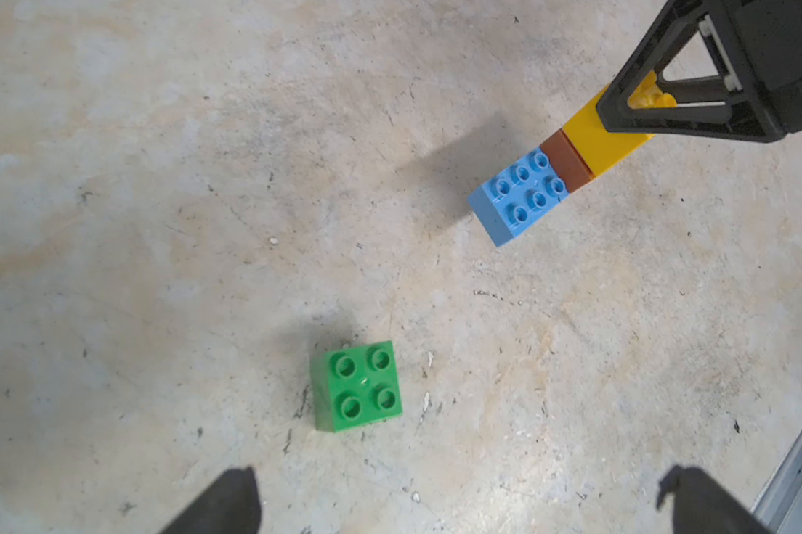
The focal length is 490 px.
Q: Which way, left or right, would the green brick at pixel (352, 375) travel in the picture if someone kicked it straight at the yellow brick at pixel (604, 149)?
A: right
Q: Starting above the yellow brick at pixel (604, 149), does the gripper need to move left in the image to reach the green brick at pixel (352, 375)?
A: yes
